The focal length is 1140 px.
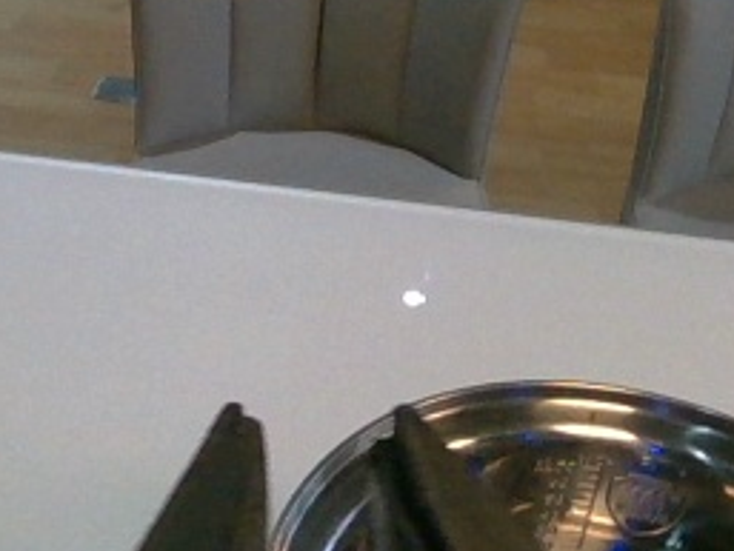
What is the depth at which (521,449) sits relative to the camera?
0.418 meters

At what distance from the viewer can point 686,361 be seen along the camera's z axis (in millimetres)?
717

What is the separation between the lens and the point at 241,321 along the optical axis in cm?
69.6

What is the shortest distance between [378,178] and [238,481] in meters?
1.358

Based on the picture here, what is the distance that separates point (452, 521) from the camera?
8.5 cm

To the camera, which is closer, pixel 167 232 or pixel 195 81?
pixel 167 232

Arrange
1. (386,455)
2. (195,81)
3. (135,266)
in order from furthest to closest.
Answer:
(195,81), (135,266), (386,455)

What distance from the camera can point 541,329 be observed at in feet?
2.374

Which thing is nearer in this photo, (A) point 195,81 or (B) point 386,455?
(B) point 386,455

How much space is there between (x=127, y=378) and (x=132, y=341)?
0.033 meters

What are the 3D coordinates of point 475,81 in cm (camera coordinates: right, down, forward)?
(12.6, -23.2, 137.7)

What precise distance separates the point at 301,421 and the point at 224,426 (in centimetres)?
53.8

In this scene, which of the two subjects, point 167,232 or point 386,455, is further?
point 167,232

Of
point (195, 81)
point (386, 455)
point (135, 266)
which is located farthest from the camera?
point (195, 81)

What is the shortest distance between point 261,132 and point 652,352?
89.0cm

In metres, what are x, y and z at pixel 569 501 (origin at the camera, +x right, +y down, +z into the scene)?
(0.071, 0.080, 0.427)

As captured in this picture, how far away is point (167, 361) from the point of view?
0.658 metres

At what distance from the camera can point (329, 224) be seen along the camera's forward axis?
796 mm

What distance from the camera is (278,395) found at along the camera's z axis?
2.124 feet

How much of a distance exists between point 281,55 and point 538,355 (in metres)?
0.867

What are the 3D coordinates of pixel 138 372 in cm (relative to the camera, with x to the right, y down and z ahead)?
(-13.2, 5.6, 64.8)

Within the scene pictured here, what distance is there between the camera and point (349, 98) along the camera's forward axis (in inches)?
59.11

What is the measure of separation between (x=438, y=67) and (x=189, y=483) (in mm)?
1355
